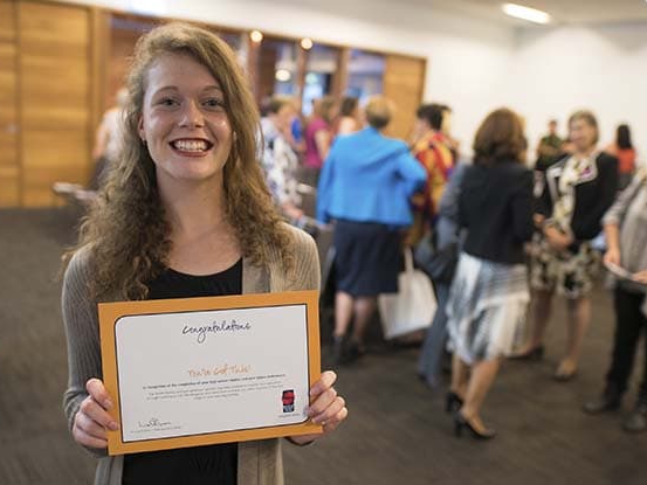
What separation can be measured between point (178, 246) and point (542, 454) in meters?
2.50

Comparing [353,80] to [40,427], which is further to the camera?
[353,80]

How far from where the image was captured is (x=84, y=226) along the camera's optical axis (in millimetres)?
1172

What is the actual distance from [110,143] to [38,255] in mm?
1500

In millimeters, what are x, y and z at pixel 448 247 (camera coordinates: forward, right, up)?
(3207, 668, -25)

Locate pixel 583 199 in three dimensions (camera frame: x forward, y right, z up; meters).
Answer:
(3.54, 1.51, 0.25)

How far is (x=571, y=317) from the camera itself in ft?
12.6

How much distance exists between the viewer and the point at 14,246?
18.4 feet

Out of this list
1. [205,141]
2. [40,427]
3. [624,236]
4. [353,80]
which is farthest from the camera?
[353,80]

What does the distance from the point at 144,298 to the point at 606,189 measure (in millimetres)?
3196

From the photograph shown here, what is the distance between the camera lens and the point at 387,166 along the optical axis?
3.60m

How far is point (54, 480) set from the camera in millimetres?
2321

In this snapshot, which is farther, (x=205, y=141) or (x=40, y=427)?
(x=40, y=427)

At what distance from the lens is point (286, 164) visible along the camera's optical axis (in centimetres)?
439

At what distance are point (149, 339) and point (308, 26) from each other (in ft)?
29.7

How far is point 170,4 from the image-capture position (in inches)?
306

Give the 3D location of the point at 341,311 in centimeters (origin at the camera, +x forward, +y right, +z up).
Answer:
(379, 11, -44)

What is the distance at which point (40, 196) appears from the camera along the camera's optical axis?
7.46m

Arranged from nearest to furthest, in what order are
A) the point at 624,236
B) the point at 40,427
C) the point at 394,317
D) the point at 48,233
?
the point at 40,427 < the point at 624,236 < the point at 394,317 < the point at 48,233

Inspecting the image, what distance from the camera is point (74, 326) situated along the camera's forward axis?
1012mm

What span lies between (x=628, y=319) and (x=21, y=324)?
145 inches

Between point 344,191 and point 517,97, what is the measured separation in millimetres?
10162
